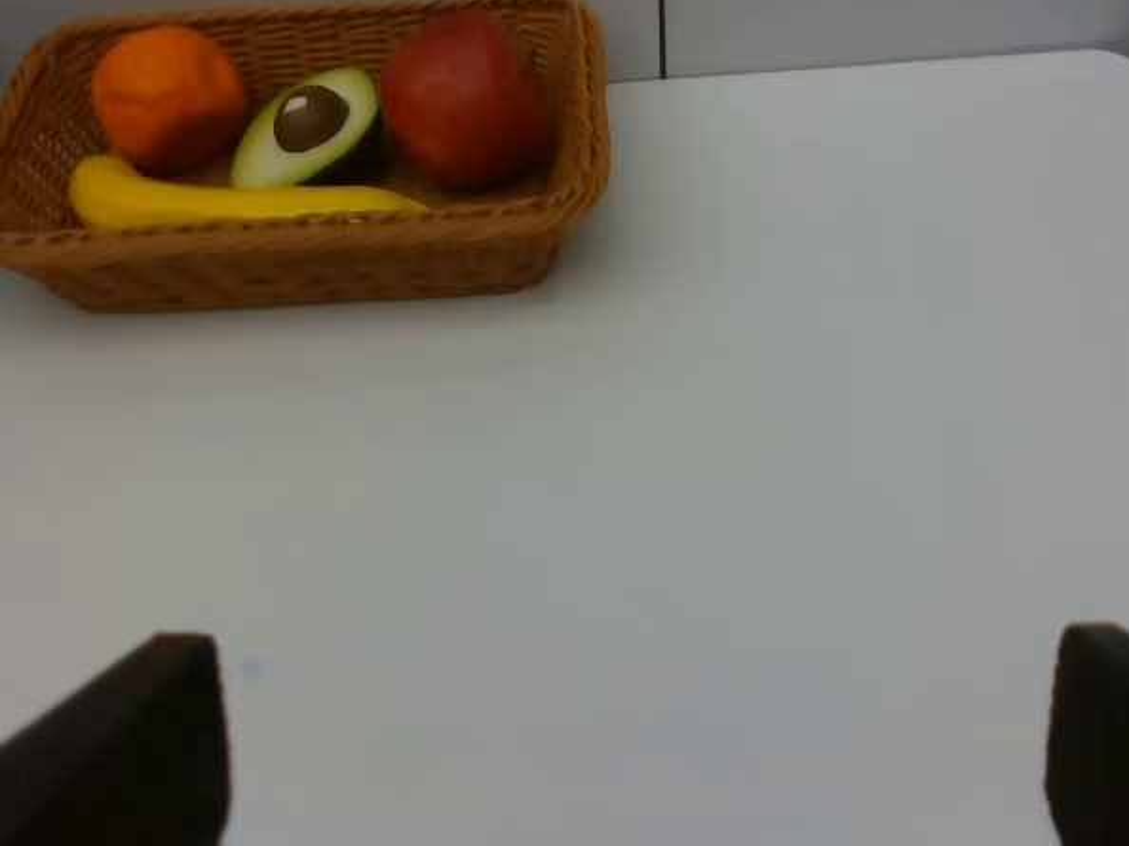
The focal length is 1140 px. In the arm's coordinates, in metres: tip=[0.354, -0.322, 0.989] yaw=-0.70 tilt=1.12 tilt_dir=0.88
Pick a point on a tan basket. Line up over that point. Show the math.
Tan basket: pixel (483, 242)
Going straight down, the gripper lands: below the image
Gap right in the image ≈ -0.060 m
Gap up in the image ≈ 0.317 m
Image right, in the arm's axes = (cos(yaw), sin(yaw)) = (cos(-0.70), sin(-0.70)) = (0.765, -0.644)
Image up, in the arm's axes = (-sin(yaw), cos(yaw)) = (0.644, 0.765)
Move = gap right · image right + gap up · image up = -0.060 · (0.765, -0.644) + 0.317 · (0.644, 0.765) = (0.158, 0.281) m
New position = tip + move = (0.354, -0.322) + (0.158, 0.281) = (0.512, -0.041) m
Length of the move = √(0.158² + 0.281²) = 0.322 m
Lined up before the move (within 0.02 m)? 0.322 ≥ 0.02, so no
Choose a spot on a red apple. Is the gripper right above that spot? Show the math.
Red apple: pixel (466, 115)
Going straight down, the gripper lands: below the image
Gap right in the image ≈ -0.072 m
Gap up in the image ≈ 0.397 m
Image right, in the arm's axes = (cos(yaw), sin(yaw)) = (cos(-0.70), sin(-0.70)) = (0.765, -0.644)
Image up, in the arm's axes = (-sin(yaw), cos(yaw)) = (0.644, 0.765)
Move = gap right · image right + gap up · image up = -0.072 · (0.765, -0.644) + 0.397 · (0.644, 0.765) = (0.201, 0.350) m
New position = tip + move = (0.354, -0.322) + (0.201, 0.350) = (0.555, 0.028) m
Length of the move = √(0.201² + 0.350²) = 0.404 m
Lined up (within 0.02 m)? 0.404 ≥ 0.02, so no
